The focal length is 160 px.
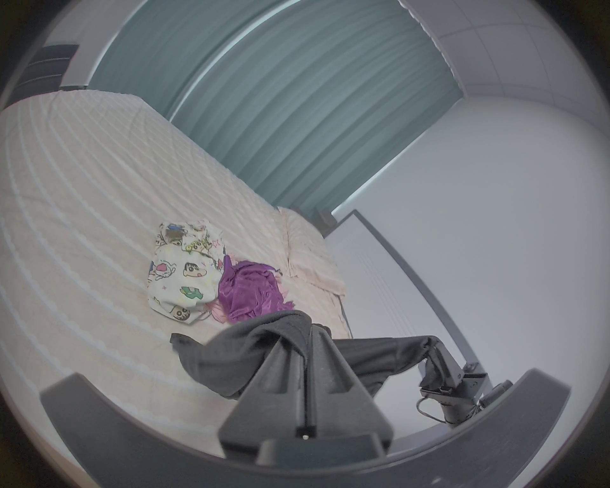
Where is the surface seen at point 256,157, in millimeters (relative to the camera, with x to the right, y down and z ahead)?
(-416, -769, 1330)

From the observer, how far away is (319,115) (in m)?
1.19

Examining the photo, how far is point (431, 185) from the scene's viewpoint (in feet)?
3.04

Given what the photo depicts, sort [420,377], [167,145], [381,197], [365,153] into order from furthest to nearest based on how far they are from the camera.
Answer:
[365,153] > [381,197] > [167,145] > [420,377]

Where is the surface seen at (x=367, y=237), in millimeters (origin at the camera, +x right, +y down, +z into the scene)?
(436, -47, 1085)

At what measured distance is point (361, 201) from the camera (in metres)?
1.43

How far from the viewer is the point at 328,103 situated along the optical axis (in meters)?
1.13

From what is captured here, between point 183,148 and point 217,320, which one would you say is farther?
point 183,148

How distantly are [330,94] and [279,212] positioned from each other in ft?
3.65

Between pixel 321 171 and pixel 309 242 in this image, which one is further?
pixel 321 171

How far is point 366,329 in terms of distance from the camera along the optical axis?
715 millimetres

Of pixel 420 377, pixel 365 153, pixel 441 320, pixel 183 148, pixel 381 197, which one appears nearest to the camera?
pixel 420 377

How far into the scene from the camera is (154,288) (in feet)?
0.78

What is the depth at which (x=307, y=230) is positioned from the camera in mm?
1163

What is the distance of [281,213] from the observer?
1.27 metres

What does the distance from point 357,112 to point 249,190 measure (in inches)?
46.03

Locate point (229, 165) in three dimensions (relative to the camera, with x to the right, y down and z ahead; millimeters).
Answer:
(-671, -708, 1331)

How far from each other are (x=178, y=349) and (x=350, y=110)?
5.851ft

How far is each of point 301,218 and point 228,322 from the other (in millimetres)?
961

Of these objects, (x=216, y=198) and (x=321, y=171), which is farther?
(x=321, y=171)

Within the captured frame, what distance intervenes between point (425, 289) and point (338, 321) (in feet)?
1.47

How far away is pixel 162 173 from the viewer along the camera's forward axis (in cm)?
50.3

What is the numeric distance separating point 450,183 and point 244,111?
1.63m
